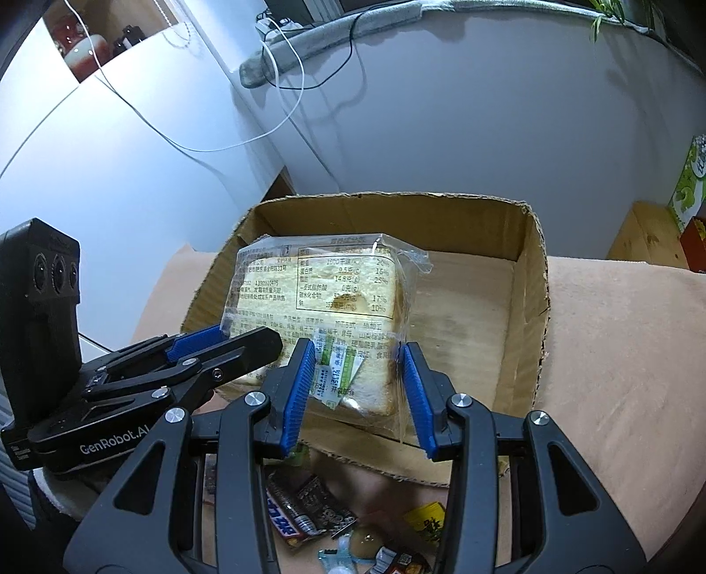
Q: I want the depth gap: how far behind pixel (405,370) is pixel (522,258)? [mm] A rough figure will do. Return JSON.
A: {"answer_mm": 68}
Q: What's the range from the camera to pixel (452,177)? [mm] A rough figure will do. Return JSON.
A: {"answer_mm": 583}
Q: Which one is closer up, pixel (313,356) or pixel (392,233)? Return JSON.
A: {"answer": "pixel (313,356)"}
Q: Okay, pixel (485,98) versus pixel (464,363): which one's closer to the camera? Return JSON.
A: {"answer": "pixel (464,363)"}
